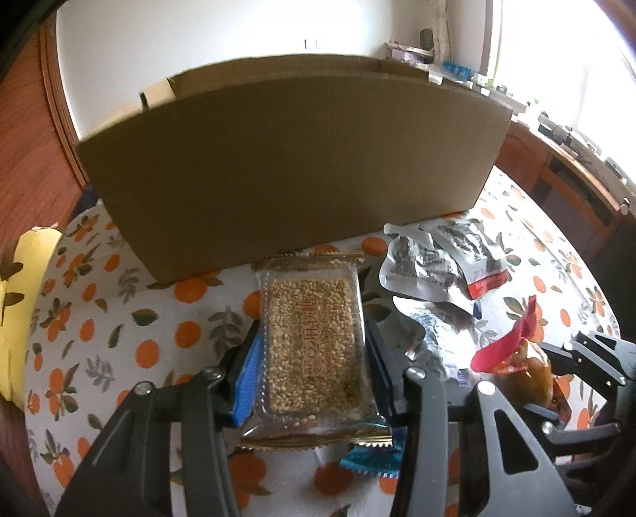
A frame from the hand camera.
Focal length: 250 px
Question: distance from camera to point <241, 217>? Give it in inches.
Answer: 5.4 inches or so.

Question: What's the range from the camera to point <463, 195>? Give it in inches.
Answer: About 7.7 inches from the camera.

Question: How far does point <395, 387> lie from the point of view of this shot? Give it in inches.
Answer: 2.8 inches.

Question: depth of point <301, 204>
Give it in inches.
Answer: Depth: 5.7 inches.

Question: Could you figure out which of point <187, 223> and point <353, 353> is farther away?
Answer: My answer is point <187, 223>.

